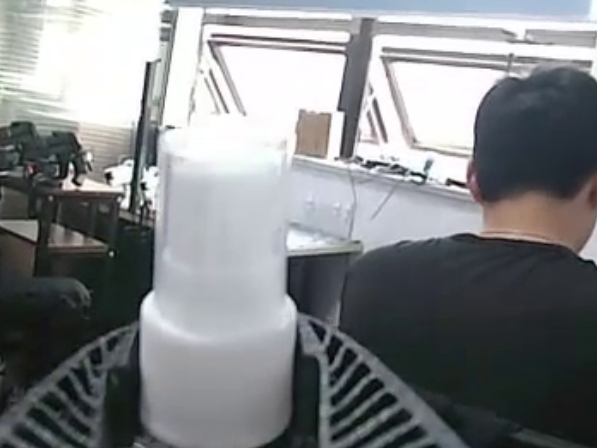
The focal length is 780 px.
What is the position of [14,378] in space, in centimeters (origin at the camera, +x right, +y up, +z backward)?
(-79.3, -43.1, -216.0)

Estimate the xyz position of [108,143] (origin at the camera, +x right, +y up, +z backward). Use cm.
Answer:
(-77.2, 32.8, -313.0)

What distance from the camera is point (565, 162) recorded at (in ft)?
2.767

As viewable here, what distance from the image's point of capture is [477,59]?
244.9cm

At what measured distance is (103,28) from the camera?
3.027 m

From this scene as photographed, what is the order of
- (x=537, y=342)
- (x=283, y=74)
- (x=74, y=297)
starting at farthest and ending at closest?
(x=283, y=74), (x=74, y=297), (x=537, y=342)

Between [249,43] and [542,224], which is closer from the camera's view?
[542,224]

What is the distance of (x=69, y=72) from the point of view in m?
2.980

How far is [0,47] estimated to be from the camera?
279.9 centimetres

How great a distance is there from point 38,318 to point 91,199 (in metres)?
0.413

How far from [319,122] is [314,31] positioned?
0.338 meters

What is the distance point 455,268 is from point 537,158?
0.147 meters

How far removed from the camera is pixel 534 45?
2270mm

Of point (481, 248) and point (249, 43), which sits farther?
point (249, 43)

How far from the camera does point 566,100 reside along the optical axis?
843 mm

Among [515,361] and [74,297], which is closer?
[515,361]

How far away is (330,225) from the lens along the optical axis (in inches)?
107.69

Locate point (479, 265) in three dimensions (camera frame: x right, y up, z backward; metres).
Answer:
(0.192, -0.043, -0.840)

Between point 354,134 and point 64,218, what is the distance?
1.031 m

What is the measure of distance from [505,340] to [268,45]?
2295 millimetres

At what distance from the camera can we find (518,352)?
791 millimetres

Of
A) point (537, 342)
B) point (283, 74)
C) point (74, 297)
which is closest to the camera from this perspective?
point (537, 342)

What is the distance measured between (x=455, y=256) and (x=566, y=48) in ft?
5.079
